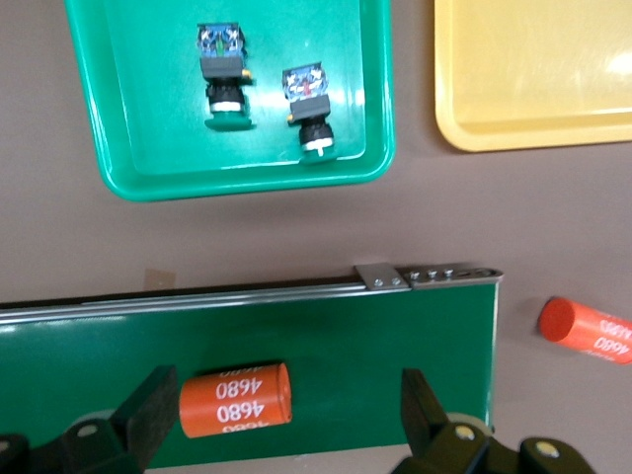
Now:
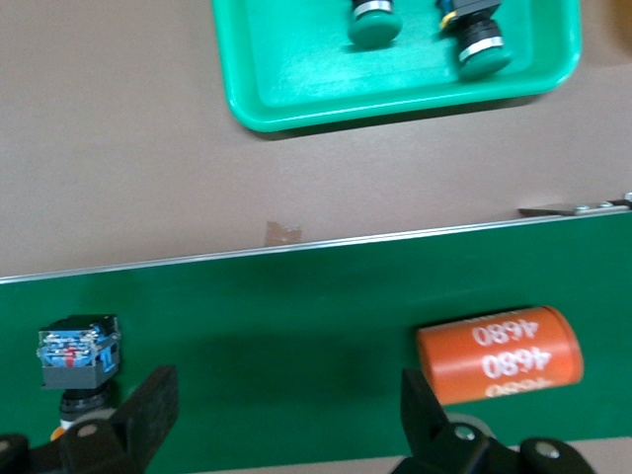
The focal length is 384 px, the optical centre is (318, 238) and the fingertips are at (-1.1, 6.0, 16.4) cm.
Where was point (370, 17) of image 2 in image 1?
[223, 117]
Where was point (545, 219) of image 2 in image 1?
[341, 292]
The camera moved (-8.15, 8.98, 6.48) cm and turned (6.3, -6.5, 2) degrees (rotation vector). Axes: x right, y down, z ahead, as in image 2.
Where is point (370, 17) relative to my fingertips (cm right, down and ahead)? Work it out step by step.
Same point in image 1: (223, 117)
Lens distortion: small
With the camera's turn undone = (223, 117) rotated by (-6.3, 6.5, -2) degrees = (267, 167)
Disparity in y = 167 − 17 = 150 px
Pixels from centre = 167 − 238 = -71 px
Depth = (focal length × move down − pixels from centre × move ahead) / disparity = (384 × 8.98 − (-71) × 6.48) / 150 = (3448.32 − (-460.08)) / 150 = 3908.4 / 150 = 26.1 cm
Right of the camera ≈ 3.6 cm
Down from the camera ≈ -15.2 cm
From the fingertips = (right, down, depth) − fingertips = (3.6, -15.2, 26.1) − (-1.1, 6.0, 16.4) = (4.7, -21.2, 9.7) cm
Between the fingers? no
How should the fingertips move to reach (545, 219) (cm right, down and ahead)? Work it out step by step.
Same point in image 1: (341, 292)
Lens distortion: small
With the camera's turn undone = (341, 292) rotated by (-6.3, 6.5, -2) degrees = (389, 335)
Disparity in x = 389 − 545 = -156 px
Pixels from centre = 389 − 318 = 71 px
Depth = (focal length × move right − pixels from centre × move ahead) / disparity = (384 × (-8.15) − 71 × 6.48) / (-156) = (-3129.6 − 460.08) / (-156) = -3589.68 / (-156) = 23.0 cm
Right of the camera ≈ 13.8 cm
Down from the camera ≈ -1.1 cm
From the fingertips = (right, down, depth) − fingertips = (13.8, -1.1, 23.0) − (-1.1, 6.0, 16.4) = (14.9, -7.1, 6.6) cm
Between the fingers? no
